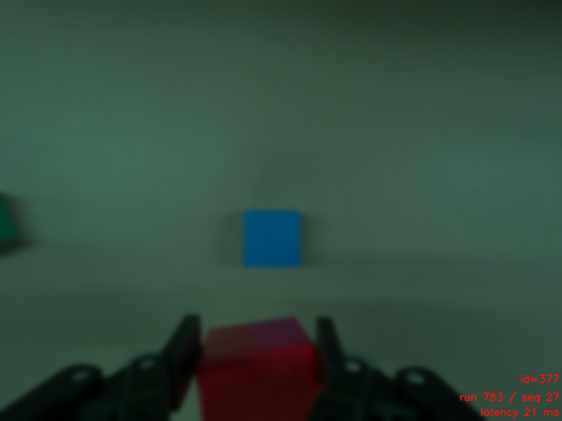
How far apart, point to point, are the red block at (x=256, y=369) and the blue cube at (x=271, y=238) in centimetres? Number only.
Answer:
15.3
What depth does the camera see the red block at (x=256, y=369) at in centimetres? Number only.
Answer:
14.2
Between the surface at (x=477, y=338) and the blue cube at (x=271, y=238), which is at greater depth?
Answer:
surface at (x=477, y=338)
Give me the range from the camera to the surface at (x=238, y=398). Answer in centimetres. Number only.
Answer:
14.3
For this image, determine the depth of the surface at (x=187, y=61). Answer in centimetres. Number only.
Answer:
33.7
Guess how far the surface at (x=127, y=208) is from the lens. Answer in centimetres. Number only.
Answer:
33.9
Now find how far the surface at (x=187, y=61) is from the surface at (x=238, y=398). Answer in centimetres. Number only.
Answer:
31.0
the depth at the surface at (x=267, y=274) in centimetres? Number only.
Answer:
34.5
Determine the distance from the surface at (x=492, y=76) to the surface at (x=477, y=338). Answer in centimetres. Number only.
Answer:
27.1
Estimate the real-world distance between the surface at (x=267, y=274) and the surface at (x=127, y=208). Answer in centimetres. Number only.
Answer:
15.5
